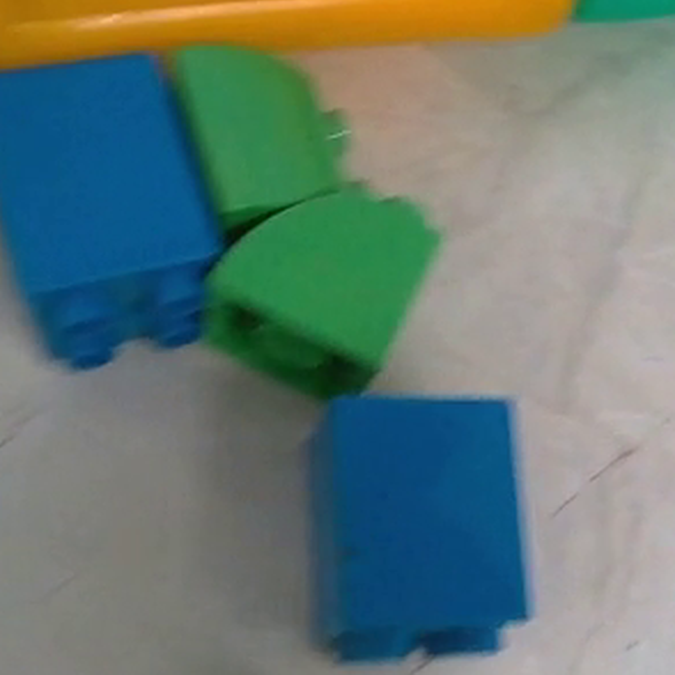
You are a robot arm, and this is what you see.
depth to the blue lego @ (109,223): 5.6 inches.
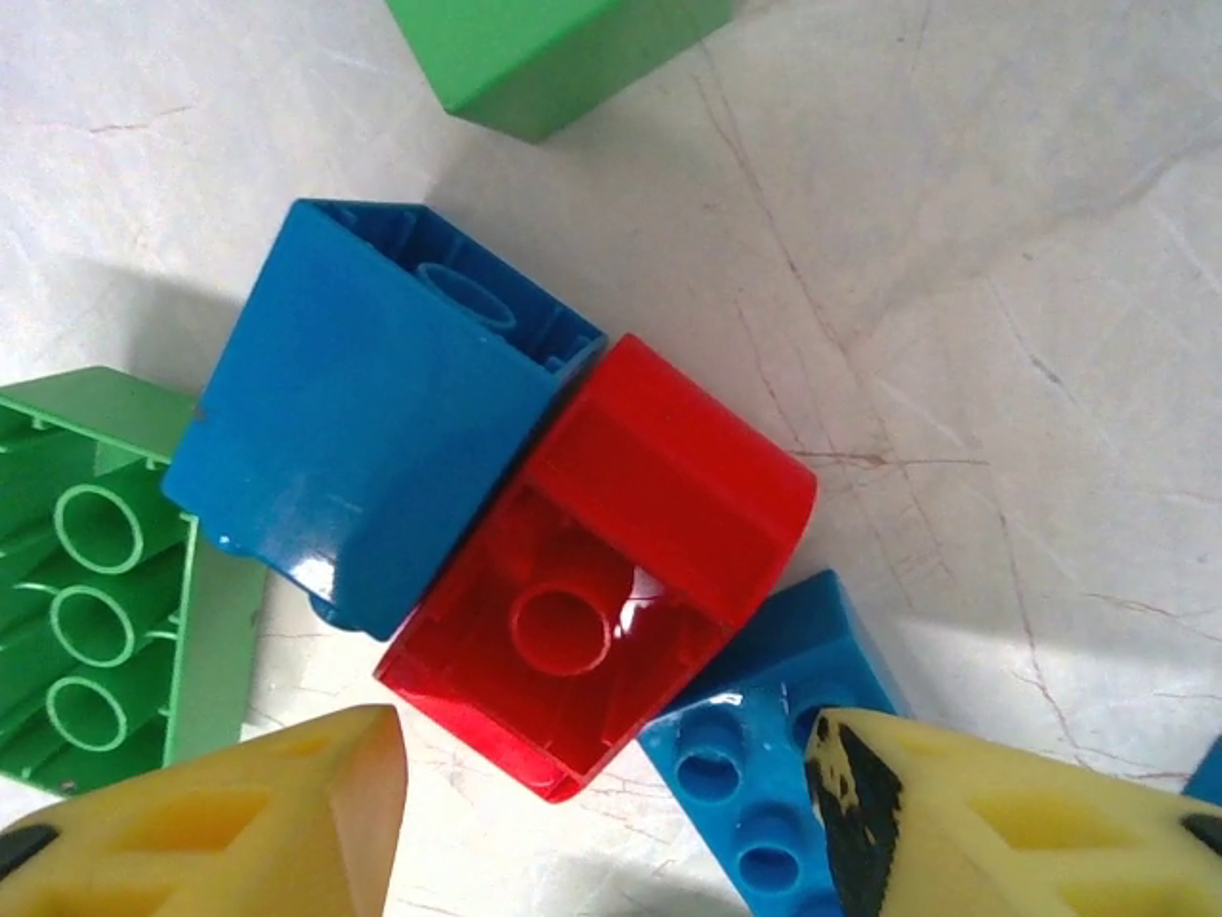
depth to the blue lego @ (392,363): 3.0 inches.
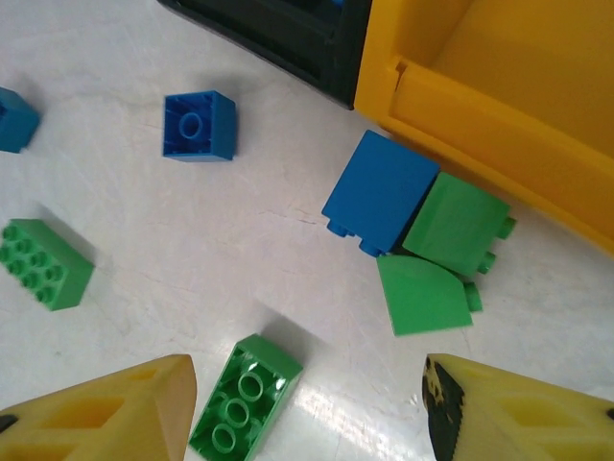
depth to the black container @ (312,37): 5.6 inches.
